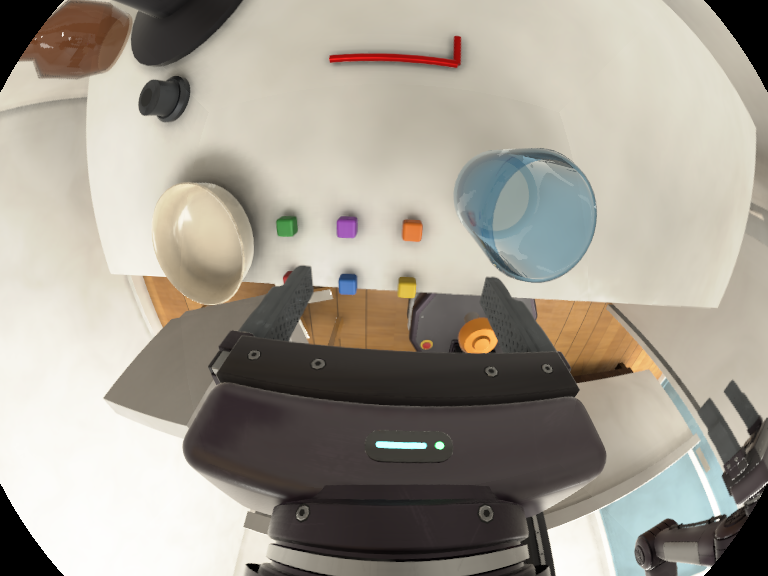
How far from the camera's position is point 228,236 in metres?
0.245

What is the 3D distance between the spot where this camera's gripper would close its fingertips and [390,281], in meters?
0.106

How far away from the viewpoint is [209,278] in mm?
266

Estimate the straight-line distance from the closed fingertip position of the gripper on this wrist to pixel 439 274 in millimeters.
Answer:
111

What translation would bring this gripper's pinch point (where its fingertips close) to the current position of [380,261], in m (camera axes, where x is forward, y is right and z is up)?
(0.095, -0.013, 0.024)

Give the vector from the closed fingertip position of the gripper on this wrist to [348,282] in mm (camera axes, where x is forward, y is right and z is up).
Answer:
(90, -44, 3)

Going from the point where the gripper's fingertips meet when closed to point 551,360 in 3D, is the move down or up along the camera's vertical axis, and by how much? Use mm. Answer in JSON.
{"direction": "down", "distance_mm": 27}

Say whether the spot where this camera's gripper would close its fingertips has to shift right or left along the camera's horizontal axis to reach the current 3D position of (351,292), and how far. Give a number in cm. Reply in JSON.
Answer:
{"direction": "left", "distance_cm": 4.2}

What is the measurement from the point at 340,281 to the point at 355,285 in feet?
0.051

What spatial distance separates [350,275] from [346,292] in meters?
0.018

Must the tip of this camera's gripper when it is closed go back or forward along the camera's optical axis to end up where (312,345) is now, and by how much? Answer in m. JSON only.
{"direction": "back", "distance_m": 0.087}

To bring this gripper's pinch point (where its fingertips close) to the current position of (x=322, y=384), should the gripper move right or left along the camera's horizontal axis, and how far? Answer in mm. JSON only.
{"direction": "left", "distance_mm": 25}

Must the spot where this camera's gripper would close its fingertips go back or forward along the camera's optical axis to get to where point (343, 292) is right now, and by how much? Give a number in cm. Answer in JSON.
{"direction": "forward", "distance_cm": 9.6}

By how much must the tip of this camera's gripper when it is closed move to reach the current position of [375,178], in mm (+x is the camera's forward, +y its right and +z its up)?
(56, -17, 96)

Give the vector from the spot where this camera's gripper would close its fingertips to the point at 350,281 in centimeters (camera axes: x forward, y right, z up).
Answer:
(9.0, -4.2, 0.4)

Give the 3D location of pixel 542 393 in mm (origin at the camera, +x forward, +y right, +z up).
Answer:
(61, 45, -30)

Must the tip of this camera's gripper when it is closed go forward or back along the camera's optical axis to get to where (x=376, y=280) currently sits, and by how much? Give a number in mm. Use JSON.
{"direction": "forward", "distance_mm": 106}

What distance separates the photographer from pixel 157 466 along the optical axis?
108.4 cm

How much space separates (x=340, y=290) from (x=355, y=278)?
1.9 cm

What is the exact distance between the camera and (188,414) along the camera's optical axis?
302 mm
